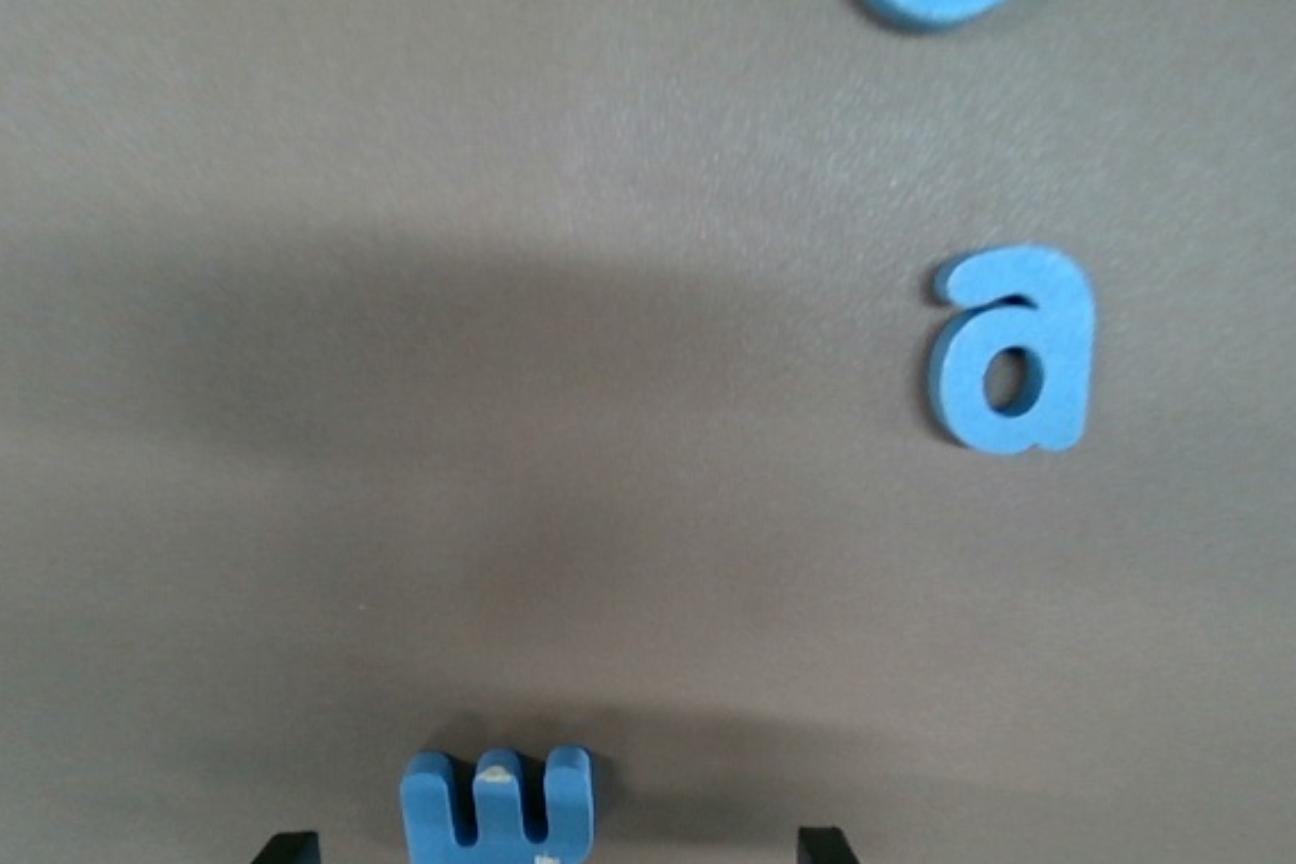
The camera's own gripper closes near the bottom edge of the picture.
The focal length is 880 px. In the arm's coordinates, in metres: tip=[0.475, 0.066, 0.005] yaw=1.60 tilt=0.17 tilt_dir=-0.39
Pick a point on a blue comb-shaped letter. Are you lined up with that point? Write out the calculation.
Blue comb-shaped letter: pixel (508, 835)
Spot straight below the gripper: (561, 838)
Offset right in the picture ≈ -0.010 m
Offset up in the picture ≈ 0.000 m
Picture right, in the arm's axes = (cos(yaw), sin(yaw)) = (cos(1.60), sin(1.60)) = (-0.029, 1.000)
Picture up, in the arm's axes = (-sin(yaw), cos(yaw)) = (-1.000, -0.029)
Move = offset right · picture right + offset up · picture up = -0.010 · (-0.029, 1.000) + 0.000 · (-1.000, -0.029) = (0.000, -0.010) m
Target = tip + move = (0.475, 0.066) + (0.000, -0.010) = (0.475, 0.056) m
Distance to move = √(0.000² + (-0.010)²) = 0.010 m
Lined up (within 0.02 m)? 0.010 < 0.02, so yes
